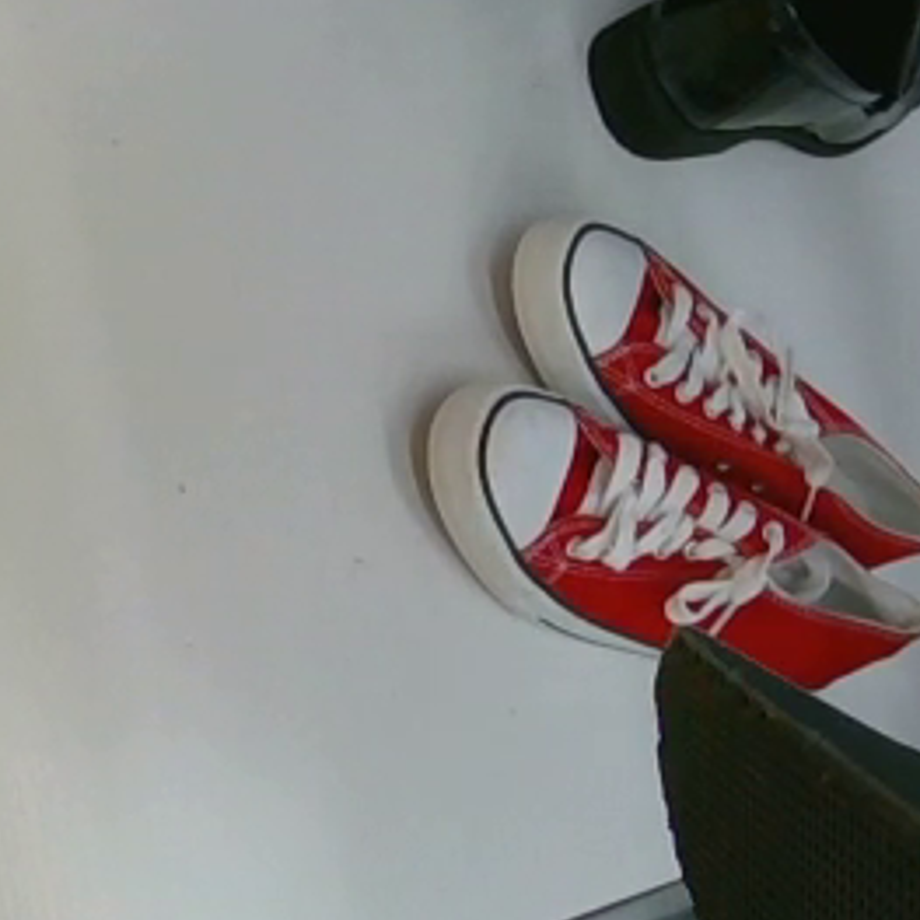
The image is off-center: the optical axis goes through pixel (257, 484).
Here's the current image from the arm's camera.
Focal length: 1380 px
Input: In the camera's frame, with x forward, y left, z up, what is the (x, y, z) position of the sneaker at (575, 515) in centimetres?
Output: (56.8, -13.1, -1.3)
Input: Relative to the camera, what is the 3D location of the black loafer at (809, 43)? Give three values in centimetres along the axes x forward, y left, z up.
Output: (60.2, -24.4, 19.5)
